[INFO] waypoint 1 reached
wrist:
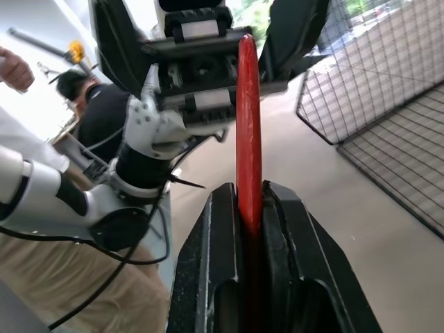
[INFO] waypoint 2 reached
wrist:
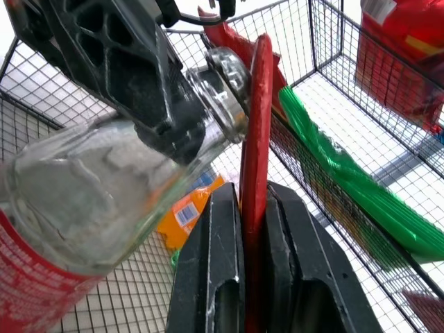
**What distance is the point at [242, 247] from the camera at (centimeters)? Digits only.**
6.9

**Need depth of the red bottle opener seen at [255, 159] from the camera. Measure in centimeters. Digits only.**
6.9

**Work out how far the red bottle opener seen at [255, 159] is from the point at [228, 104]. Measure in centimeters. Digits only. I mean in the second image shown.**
2.5

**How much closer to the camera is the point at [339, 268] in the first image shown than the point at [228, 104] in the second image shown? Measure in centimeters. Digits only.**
2.4

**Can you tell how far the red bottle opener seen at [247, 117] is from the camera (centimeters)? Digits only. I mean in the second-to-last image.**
8.4

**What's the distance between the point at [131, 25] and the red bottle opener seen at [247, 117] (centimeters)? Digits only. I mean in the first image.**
7.1

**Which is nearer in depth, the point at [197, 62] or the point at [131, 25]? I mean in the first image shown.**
point at [131, 25]

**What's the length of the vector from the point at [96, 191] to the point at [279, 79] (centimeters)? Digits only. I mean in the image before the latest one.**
25.5

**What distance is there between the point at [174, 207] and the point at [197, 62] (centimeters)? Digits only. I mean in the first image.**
36.5

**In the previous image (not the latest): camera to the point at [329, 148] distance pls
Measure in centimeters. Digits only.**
35.5

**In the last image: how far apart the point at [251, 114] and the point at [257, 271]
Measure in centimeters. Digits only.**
4.0

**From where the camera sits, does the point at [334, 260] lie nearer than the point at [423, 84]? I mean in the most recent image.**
Yes

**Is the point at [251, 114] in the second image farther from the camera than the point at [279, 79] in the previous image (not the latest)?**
No

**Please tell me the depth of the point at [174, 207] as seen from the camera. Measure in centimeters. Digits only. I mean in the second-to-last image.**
47.7

